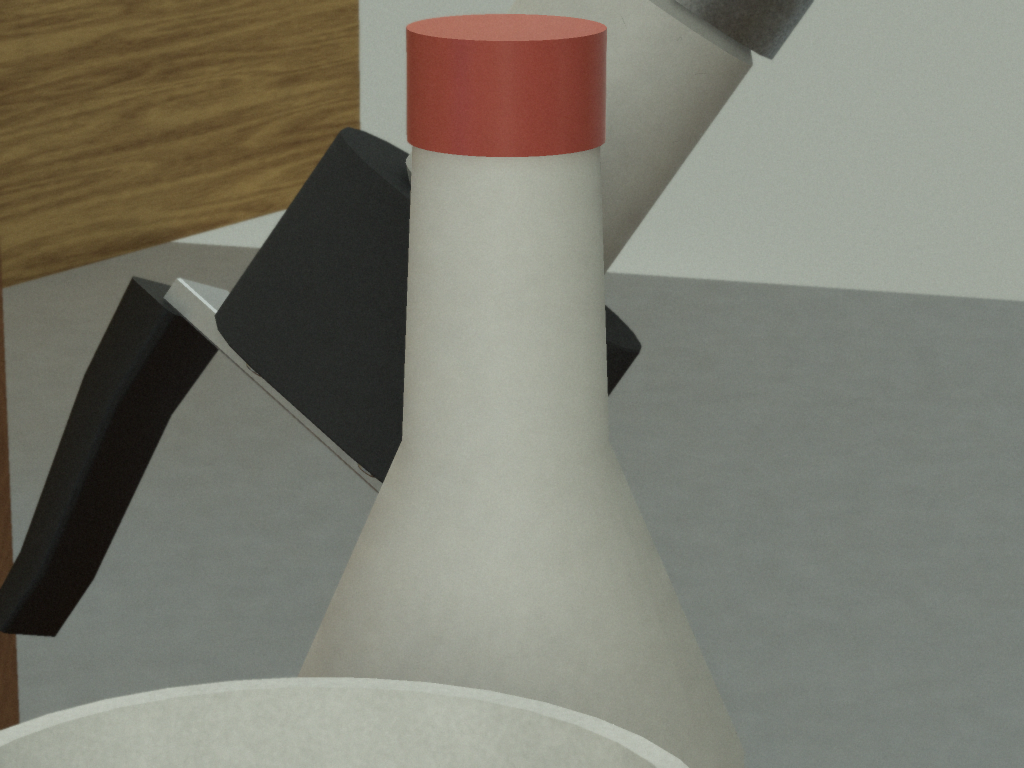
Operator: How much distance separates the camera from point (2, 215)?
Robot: 4.82 m.
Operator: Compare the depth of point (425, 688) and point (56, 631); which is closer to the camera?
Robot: Point (425, 688).
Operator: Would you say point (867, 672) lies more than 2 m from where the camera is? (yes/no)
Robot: Yes.
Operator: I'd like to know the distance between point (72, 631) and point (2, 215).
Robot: 1.71 m.
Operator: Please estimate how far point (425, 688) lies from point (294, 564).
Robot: 3.15 m.
